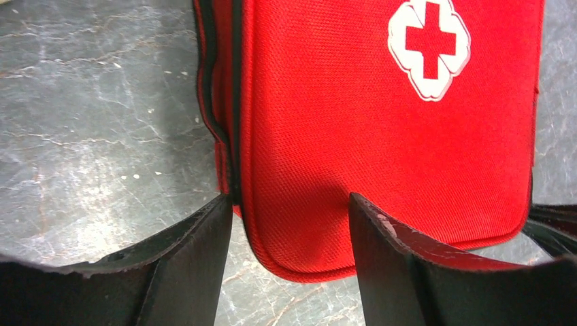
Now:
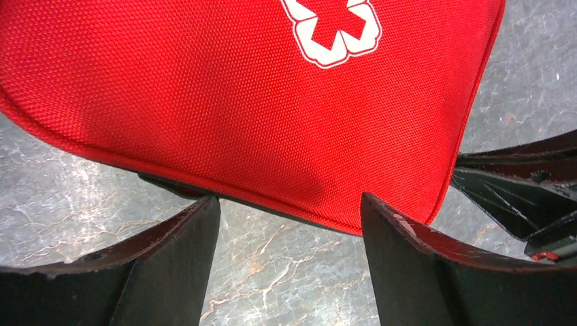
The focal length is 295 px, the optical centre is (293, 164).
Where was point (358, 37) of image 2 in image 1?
moved
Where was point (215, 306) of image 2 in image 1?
out of view
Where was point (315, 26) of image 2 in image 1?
moved
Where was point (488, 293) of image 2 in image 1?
on the gripper
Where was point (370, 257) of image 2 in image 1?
on the gripper
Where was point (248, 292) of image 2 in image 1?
out of view
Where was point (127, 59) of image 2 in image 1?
moved
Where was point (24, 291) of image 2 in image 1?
on the gripper
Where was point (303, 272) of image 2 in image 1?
out of view
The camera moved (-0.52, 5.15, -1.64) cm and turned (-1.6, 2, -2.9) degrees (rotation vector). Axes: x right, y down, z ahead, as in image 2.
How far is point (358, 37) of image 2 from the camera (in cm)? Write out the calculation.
Same point in image 1: it moved, so can't triangulate
Depth by eye ≈ 16.1 cm
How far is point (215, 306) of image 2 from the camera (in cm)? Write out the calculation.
Same point in image 1: out of view, so can't triangulate
Depth by eye ≈ 25.3 cm
